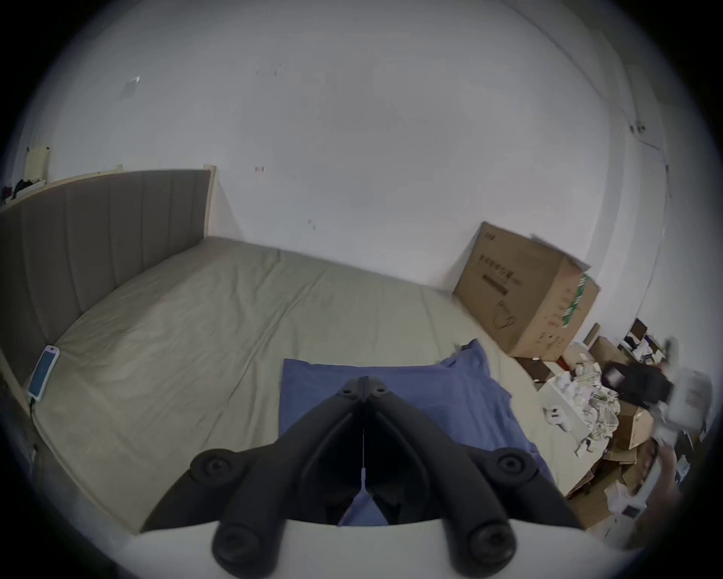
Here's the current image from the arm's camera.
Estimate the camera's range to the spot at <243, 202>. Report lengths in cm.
93.8 cm.
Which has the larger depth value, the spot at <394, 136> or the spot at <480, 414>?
The spot at <394, 136>.
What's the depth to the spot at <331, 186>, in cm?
96.7 cm.
